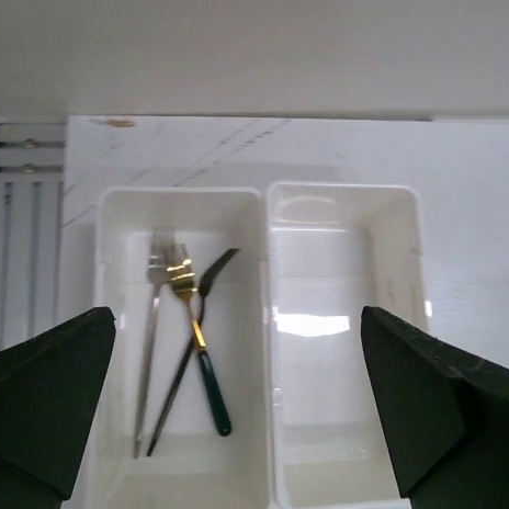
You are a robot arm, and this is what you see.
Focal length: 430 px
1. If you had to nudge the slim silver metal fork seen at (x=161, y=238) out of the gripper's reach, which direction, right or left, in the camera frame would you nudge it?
Left
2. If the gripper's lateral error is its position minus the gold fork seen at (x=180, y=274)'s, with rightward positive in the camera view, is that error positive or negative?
Positive
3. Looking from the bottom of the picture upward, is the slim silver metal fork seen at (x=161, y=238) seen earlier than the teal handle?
No
